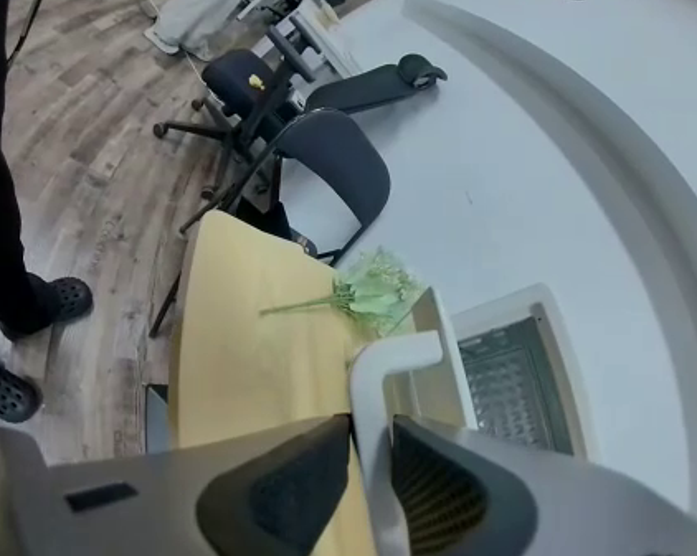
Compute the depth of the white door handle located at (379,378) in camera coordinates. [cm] Close to 11.2cm.
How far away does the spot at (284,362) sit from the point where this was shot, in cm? That's 26.3cm.
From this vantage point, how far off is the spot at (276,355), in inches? Somewhere near 10.1in.
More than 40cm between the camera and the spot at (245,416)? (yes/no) No
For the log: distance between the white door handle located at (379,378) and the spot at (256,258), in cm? Somewhere around 22.5cm.
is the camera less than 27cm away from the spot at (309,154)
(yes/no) No
